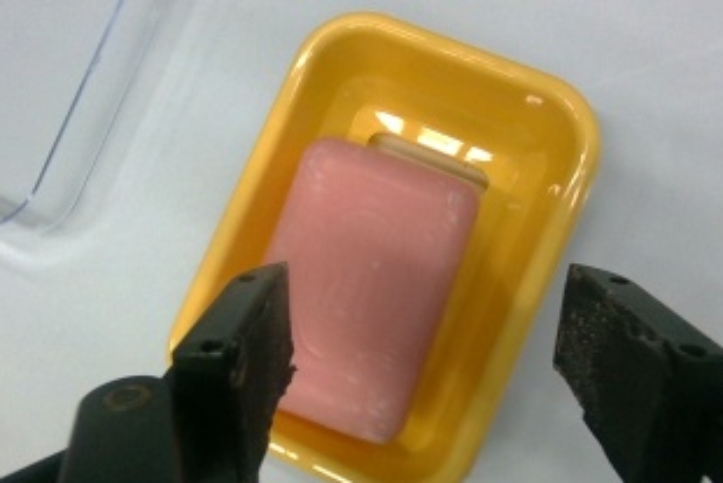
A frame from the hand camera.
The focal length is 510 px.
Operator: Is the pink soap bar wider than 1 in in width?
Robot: Yes.
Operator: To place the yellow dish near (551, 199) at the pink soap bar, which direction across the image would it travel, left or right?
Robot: left
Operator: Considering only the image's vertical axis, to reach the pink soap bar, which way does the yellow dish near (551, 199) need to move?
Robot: down
